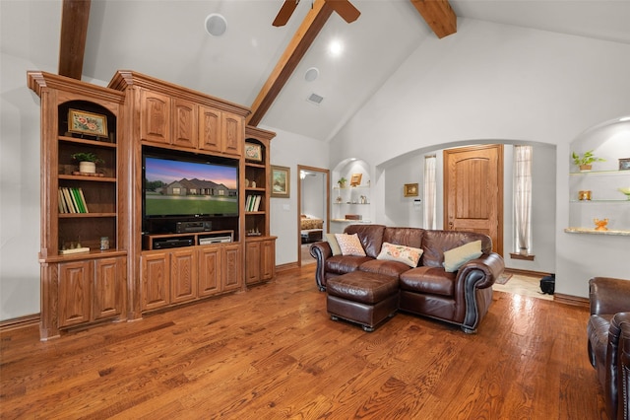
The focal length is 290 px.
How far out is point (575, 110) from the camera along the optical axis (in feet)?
12.1

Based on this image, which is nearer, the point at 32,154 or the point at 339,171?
the point at 32,154

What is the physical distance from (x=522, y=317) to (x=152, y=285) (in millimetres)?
4256

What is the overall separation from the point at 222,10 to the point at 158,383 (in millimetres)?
3789

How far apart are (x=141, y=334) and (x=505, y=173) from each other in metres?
6.18

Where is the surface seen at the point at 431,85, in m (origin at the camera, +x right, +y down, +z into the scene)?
(2.02, -2.15, 4.93)

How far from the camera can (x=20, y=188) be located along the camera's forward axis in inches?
118

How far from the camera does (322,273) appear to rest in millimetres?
4266

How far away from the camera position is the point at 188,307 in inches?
142

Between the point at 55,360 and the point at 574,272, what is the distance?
224 inches

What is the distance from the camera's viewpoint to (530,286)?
450cm

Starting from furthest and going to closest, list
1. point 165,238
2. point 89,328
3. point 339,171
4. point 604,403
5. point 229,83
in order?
point 339,171 → point 229,83 → point 165,238 → point 89,328 → point 604,403

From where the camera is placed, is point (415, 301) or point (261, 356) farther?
point (415, 301)

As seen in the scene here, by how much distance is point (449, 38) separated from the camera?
4703mm

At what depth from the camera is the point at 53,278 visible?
9.09 feet

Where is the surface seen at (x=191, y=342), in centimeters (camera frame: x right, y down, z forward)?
(-116, 124, 267)

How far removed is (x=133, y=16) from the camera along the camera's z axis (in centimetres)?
304

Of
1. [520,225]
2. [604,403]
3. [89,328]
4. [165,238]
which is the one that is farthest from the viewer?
[520,225]

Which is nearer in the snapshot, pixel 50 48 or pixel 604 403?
pixel 604 403

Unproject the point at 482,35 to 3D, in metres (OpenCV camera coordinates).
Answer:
(2.59, -2.69, 4.40)

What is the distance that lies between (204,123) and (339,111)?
2.95m

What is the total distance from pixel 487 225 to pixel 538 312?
2.39 m

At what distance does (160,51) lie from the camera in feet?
11.4
